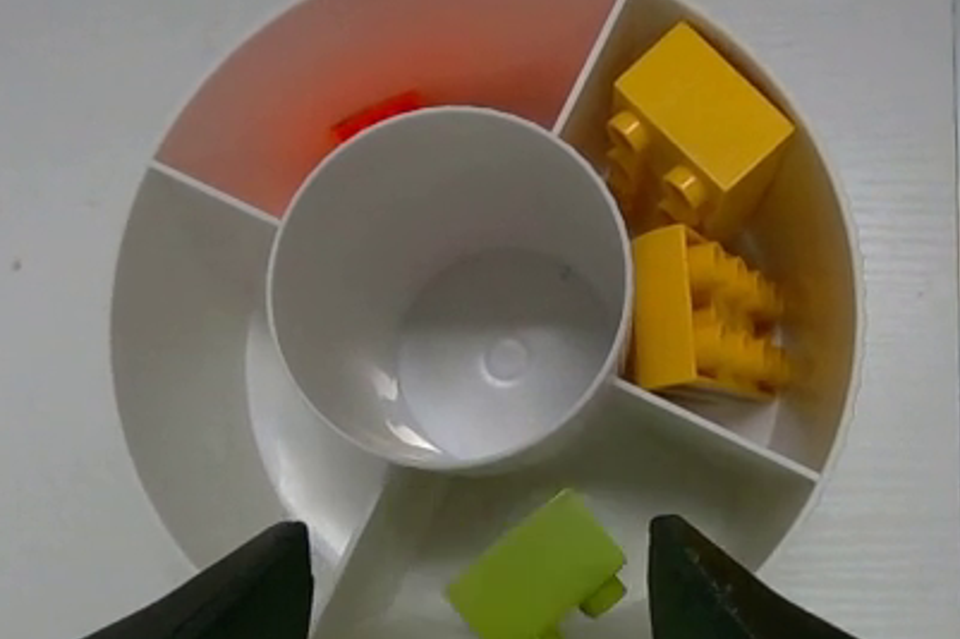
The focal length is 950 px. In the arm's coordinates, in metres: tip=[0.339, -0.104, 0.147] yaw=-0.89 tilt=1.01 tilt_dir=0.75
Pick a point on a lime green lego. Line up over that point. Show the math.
Lime green lego: pixel (551, 568)
Going straight down, the gripper lands at: (507, 542)
Gap right in the picture ≈ 0.008 m
Gap up in the picture ≈ -0.006 m
Picture right, in the arm's axes = (cos(yaw), sin(yaw)) = (cos(-0.89), sin(-0.89)) = (0.629, -0.777)
Picture up, in the arm's axes = (-sin(yaw), cos(yaw)) = (0.777, 0.629)
Move = gap right × picture right + gap up × picture up = 0.008 × (0.629, -0.777) + (-0.006) × (0.777, 0.629) = (0.000, -0.010) m
New position = tip + move = (0.339, -0.104) + (0.000, -0.010) = (0.339, -0.114) m
Length of the move = √(0.000² + (-0.010)²) = 0.010 m
Lined up before the move (within 0.02 m)? 0.010 < 0.02, so yes
